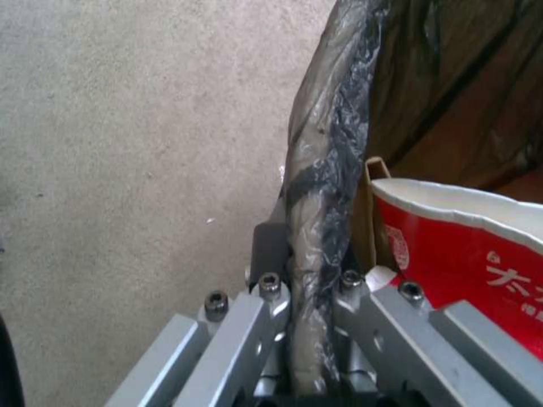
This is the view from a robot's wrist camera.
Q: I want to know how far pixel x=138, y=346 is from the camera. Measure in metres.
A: 0.336
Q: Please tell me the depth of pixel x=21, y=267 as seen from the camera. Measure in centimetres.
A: 33.0
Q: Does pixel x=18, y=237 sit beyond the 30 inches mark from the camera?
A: no
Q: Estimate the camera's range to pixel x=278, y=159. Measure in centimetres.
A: 43.2
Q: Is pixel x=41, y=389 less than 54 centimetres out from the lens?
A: yes
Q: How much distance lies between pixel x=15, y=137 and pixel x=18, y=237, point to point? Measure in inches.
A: 4.2
